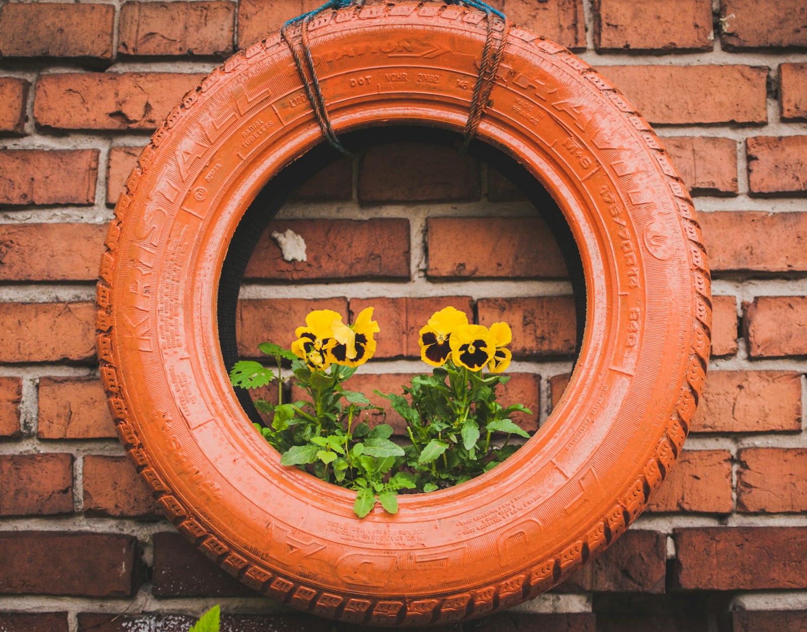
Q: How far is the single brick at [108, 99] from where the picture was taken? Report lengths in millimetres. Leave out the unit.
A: 741
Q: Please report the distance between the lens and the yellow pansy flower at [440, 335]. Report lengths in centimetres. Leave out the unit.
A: 58.5
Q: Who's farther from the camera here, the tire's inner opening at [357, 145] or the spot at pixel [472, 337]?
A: tire's inner opening at [357, 145]
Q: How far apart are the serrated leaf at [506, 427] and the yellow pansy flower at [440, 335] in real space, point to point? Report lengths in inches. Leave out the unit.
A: 4.0
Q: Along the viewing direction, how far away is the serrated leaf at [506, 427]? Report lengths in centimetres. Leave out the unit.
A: 60.0
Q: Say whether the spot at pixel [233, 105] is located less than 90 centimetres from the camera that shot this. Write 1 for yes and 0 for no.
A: 1
